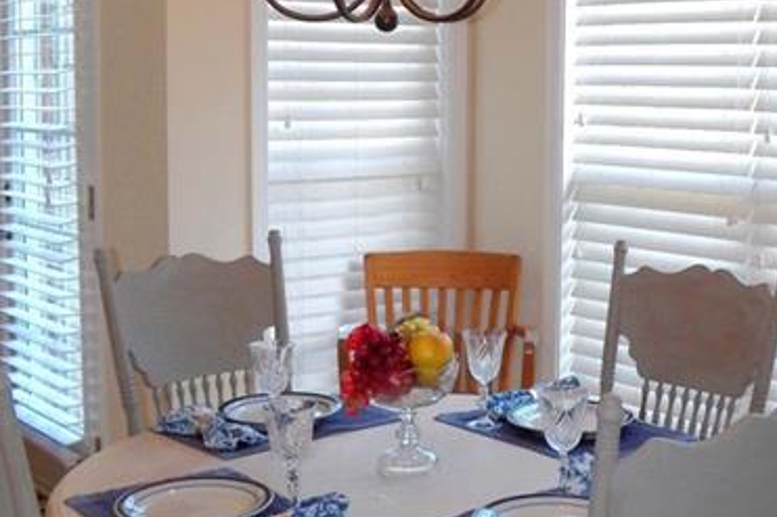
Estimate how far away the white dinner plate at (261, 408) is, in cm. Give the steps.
Edge pixels: (220, 413), (342, 406)
Physical size ≈ 26.3 cm
Size in the image = sqrt((342 - 220)^2 + (413 - 406)^2) = 122 px
Focal length ≈ 1300 px
Depth = focal length * physical size / size in the image = 1300 * 26.3 / 122 = 280.2 cm
